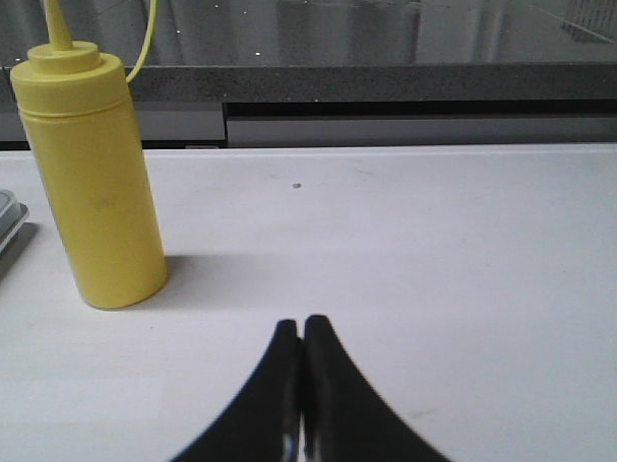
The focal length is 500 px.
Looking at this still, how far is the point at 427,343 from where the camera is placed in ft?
1.075

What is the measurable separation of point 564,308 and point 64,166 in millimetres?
337

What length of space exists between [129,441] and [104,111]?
18.3cm

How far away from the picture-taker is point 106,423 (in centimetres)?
28.0

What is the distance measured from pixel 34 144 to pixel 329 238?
0.234 meters

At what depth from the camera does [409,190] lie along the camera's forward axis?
0.495 m

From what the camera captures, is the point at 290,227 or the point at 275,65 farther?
the point at 275,65

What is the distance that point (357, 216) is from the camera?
0.456 metres

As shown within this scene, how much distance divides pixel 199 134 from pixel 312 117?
0.133 metres

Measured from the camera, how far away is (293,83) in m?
0.529

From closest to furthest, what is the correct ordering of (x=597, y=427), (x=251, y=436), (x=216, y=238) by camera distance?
(x=251, y=436) < (x=597, y=427) < (x=216, y=238)

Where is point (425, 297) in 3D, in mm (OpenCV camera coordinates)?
(85, 48, 365)

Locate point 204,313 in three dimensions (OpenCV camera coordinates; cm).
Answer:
(-7.3, 5.8, 35.2)

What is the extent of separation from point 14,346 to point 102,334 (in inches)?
2.13

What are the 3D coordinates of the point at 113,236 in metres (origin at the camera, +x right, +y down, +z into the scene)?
(-0.126, 0.003, 0.324)

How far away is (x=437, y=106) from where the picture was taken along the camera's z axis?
583 mm

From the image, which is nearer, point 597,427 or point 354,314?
point 597,427

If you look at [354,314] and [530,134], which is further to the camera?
[530,134]

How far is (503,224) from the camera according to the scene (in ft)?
1.451

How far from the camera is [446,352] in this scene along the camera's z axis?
32.1 cm

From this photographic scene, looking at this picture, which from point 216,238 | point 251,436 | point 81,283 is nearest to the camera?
point 251,436

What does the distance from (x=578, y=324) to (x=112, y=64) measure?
33.9cm

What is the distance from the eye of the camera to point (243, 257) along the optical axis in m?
0.407
